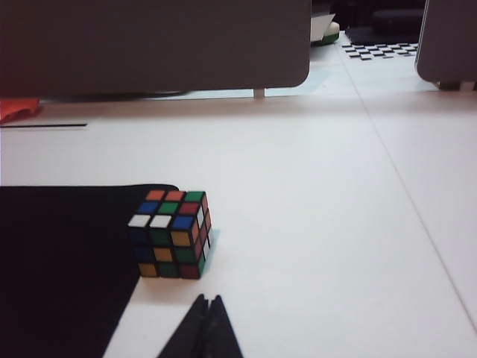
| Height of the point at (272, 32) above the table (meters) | 0.128 |
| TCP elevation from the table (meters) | 0.155 |
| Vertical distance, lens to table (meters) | 0.236 |
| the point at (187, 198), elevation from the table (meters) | 0.058 |
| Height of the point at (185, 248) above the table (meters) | 0.036 |
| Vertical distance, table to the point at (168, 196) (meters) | 0.058 |
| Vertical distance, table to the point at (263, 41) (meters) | 0.113 |
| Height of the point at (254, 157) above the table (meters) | 0.000 |
